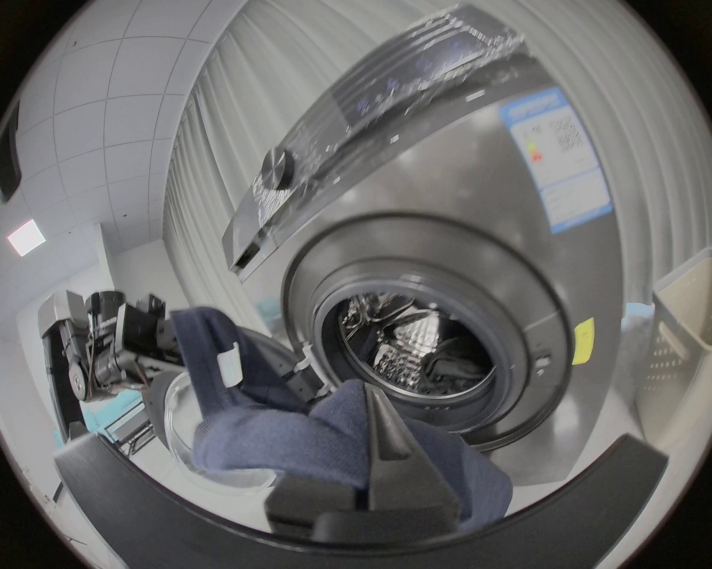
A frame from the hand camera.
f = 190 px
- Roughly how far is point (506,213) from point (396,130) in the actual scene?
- Best guess: 4.6 in.
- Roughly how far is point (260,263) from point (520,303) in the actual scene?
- Best guess: 15.0 in.
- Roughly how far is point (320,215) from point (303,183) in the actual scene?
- Best guess: 1.7 in.
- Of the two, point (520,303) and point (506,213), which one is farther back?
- Point (520,303) is further.
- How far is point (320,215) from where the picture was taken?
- Somewhere near 8.5 in.
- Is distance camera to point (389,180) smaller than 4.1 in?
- No.
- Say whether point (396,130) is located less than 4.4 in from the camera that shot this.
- No.
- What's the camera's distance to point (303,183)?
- About 8.0 in from the camera.
